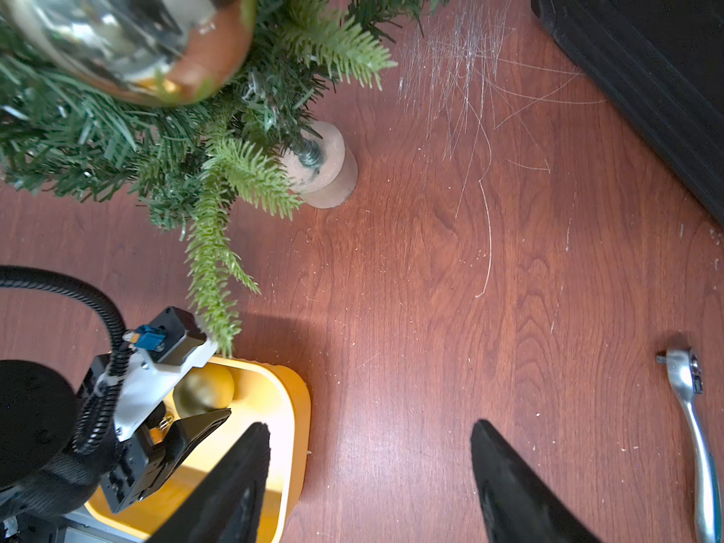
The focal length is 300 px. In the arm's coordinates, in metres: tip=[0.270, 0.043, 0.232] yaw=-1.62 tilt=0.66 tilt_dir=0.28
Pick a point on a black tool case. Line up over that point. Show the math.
Black tool case: pixel (704, 118)
Going straight down, the gripper lands at: (426, 356)
Offset right in the picture ≈ 0.203 m
Offset up in the picture ≈ 0.167 m
Picture right, in the arm's axes = (cos(yaw), sin(yaw)) = (cos(-1.62), sin(-1.62)) = (-0.049, -0.999)
Picture up, in the arm's axes = (-sin(yaw), cos(yaw)) = (0.999, -0.049)
Move = offset right × picture right + offset up × picture up = 0.203 × (-0.049, -0.999) + 0.167 × (0.999, -0.049) = (0.157, -0.211) m
Target = tip + move = (0.270, 0.043) + (0.157, -0.211) = (0.427, -0.168) m
Length of the move = √(0.157² + (-0.211)²) = 0.263 m
Lined up before moving (within 0.02 m)? 0.263 ≥ 0.02, so no
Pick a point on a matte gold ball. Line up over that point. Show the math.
Matte gold ball: pixel (205, 388)
Going straight down, the gripper lands at: (426, 356)
Offset right in the picture ≈ -0.231 m
Offset up in the picture ≈ -0.036 m
Picture right, in the arm's axes = (cos(yaw), sin(yaw)) = (cos(-1.62), sin(-1.62)) = (-0.049, -0.999)
Picture up, in the arm's axes = (-sin(yaw), cos(yaw)) = (0.999, -0.049)
Move = offset right × picture right + offset up × picture up = -0.231 × (-0.049, -0.999) + (-0.036) × (0.999, -0.049) = (-0.025, 0.233) m
Target = tip + move = (0.270, 0.043) + (-0.025, 0.233) = (0.245, 0.276) m
Length of the move = √((-0.025)² + 0.233²) = 0.234 m
Lined up before moving (within 0.02 m)? 0.234 ≥ 0.02, so no
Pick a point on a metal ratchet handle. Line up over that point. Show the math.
Metal ratchet handle: pixel (694, 423)
Going straight down, the gripper lands at: (426, 356)
Offset right in the picture ≈ 0.208 m
Offset up in the picture ≈ -0.038 m
Picture right, in the arm's axes = (cos(yaw), sin(yaw)) = (cos(-1.62), sin(-1.62)) = (-0.049, -0.999)
Picture up, in the arm's axes = (-sin(yaw), cos(yaw)) = (0.999, -0.049)
Move = offset right × picture right + offset up × picture up = 0.208 × (-0.049, -0.999) + (-0.038) × (0.999, -0.049) = (-0.048, -0.206) m
Target = tip + move = (0.270, 0.043) + (-0.048, -0.206) = (0.222, -0.163) m
Length of the move = √((-0.048)² + (-0.206)²) = 0.212 m
Lined up before moving (within 0.02 m)? 0.212 ≥ 0.02, so no
